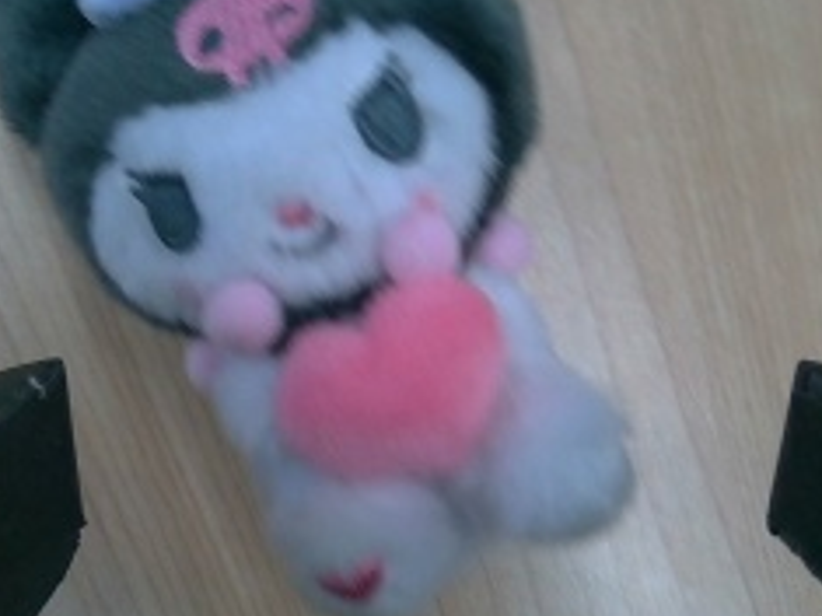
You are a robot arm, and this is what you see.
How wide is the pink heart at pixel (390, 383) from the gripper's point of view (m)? A grasp on the pink heart at pixel (390, 383) requires a jaw opening of about 0.03 metres.
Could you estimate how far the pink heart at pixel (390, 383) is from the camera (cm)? The pink heart at pixel (390, 383) lies at roughly 9 centimetres from the camera.
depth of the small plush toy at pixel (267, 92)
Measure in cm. The depth of the small plush toy at pixel (267, 92) is 10 centimetres.
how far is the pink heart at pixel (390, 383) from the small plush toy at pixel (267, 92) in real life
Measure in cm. Going straight from the small plush toy at pixel (267, 92) to the pink heart at pixel (390, 383) covers 4 centimetres.
